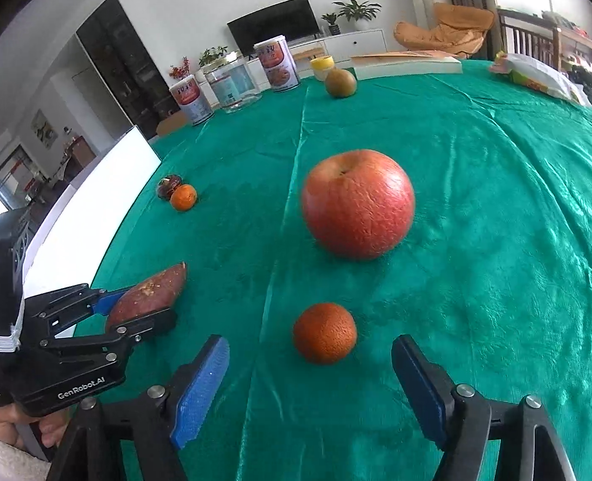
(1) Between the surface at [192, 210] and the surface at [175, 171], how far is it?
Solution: Just about 15.6 cm.
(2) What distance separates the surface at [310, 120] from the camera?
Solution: Maybe 32.7 cm.
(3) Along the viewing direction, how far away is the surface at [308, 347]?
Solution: 11.6 cm.
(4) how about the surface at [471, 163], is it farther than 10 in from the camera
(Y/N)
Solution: N.
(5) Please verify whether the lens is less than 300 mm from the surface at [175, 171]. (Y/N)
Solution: N.
